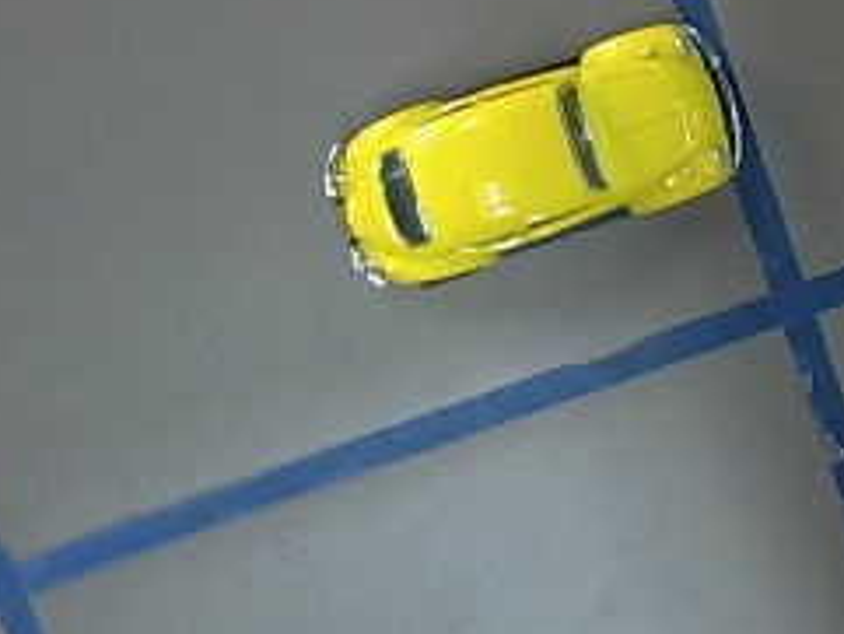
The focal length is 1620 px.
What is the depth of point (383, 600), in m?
0.415
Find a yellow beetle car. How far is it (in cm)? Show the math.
Location: (625, 131)
Edges: (344, 224), (731, 90)
Size in pixels = sqrt((731 - 344)^2 + (224 - 90)^2) = 410 px
True size ≈ 10.0 cm
Depth = focal length * true size / size in pixels = 1620 * 10.0 / 410 = 39.5 cm
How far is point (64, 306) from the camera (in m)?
0.410
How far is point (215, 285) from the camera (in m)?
0.408
